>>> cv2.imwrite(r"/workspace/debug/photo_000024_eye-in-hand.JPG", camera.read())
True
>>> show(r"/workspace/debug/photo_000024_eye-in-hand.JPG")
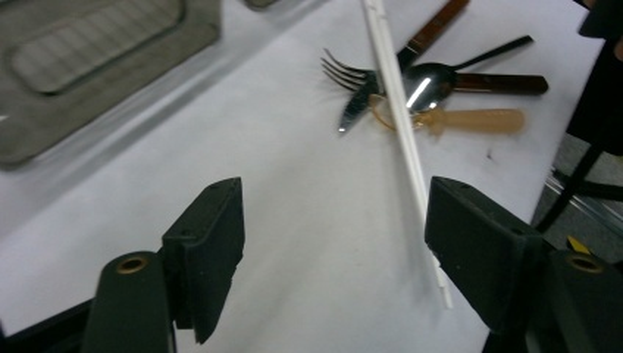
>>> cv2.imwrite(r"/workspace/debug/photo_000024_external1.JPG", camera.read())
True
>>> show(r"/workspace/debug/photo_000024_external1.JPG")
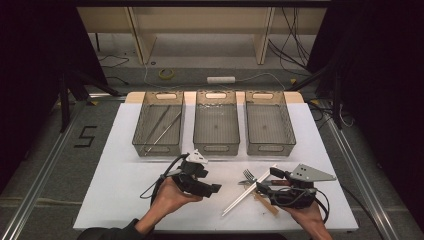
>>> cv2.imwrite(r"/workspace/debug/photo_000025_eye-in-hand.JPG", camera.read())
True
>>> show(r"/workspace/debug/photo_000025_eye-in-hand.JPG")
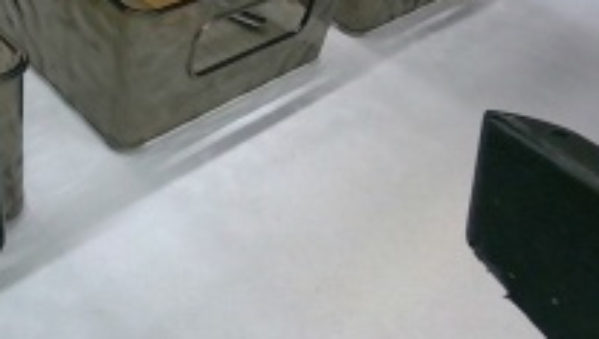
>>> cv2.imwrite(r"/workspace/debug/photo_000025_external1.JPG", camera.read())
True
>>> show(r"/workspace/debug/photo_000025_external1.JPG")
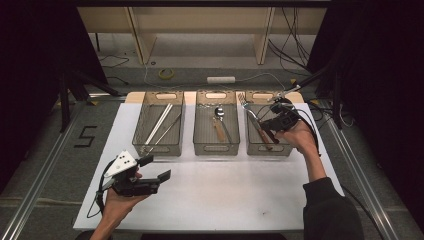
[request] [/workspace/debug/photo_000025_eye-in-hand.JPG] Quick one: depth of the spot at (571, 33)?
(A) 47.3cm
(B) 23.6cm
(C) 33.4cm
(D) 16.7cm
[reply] (A) 47.3cm
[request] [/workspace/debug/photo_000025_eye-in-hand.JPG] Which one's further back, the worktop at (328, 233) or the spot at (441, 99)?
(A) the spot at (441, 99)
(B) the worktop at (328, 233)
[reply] (A) the spot at (441, 99)
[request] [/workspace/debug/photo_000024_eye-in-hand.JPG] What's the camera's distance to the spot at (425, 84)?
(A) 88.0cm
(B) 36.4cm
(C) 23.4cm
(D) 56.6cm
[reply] (C) 23.4cm
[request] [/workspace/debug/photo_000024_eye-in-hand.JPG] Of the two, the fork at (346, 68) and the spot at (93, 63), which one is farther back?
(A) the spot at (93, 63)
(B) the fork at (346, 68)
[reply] (B) the fork at (346, 68)
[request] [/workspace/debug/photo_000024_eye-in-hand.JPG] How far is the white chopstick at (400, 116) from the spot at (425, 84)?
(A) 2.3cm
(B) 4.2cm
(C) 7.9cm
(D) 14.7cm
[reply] (B) 4.2cm
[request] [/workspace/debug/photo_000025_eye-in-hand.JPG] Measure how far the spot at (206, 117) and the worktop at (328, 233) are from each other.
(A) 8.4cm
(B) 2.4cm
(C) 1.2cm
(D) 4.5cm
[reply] (A) 8.4cm
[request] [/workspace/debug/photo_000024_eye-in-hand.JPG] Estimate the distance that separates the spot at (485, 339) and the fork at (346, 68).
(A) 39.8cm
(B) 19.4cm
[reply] (B) 19.4cm
